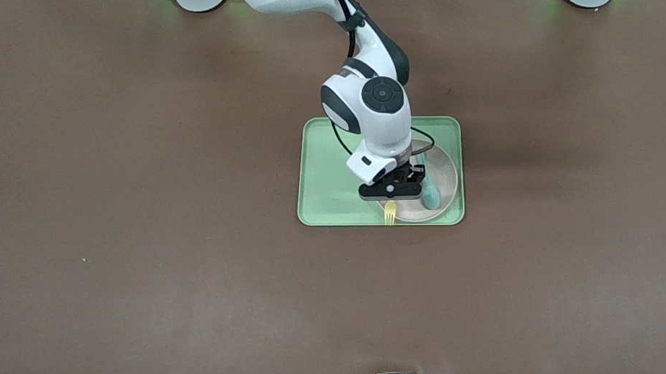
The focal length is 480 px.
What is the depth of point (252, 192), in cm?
112.4
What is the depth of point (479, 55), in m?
1.240
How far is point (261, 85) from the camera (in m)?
1.224
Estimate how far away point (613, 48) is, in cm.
123.9
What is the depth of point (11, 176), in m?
1.141
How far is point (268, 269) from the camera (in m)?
1.057
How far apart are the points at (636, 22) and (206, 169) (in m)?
1.172
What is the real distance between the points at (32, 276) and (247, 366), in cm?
52.7
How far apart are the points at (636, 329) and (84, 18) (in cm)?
157.2
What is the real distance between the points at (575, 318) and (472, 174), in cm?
37.7
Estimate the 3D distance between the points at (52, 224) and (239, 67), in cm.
56.7
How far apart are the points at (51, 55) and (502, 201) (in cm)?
122.8
